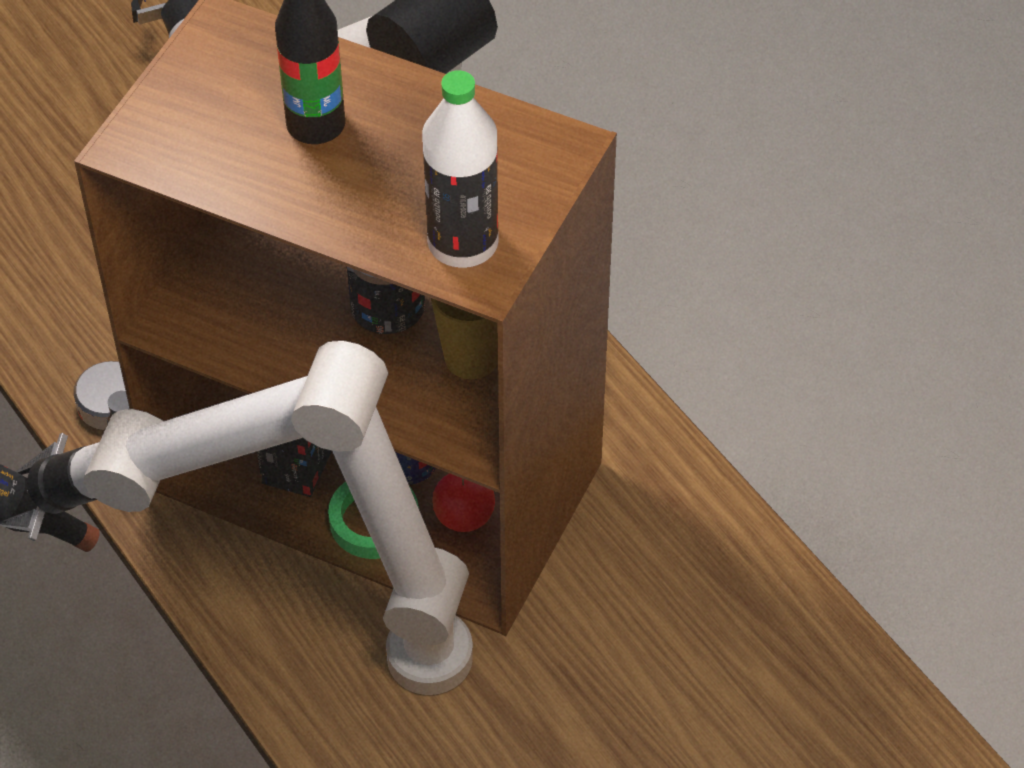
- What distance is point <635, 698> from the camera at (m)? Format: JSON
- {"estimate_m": 2.71}
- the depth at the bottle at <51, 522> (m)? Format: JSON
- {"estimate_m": 2.72}
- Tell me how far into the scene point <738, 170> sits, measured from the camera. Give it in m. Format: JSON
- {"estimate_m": 4.28}
